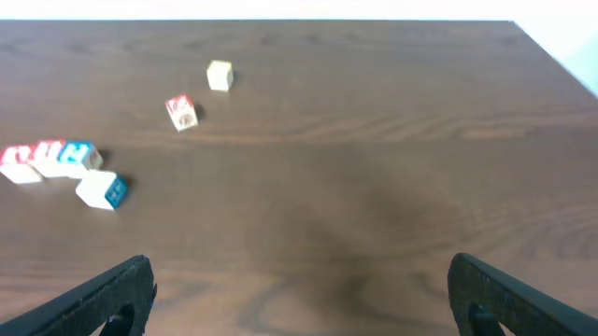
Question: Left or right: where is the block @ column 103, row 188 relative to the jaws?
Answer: left

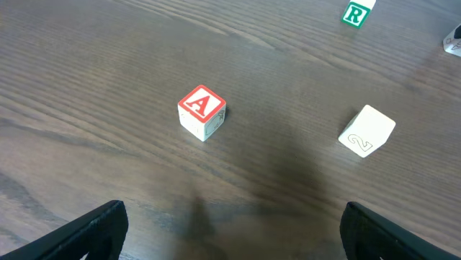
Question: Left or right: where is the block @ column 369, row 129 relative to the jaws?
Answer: right

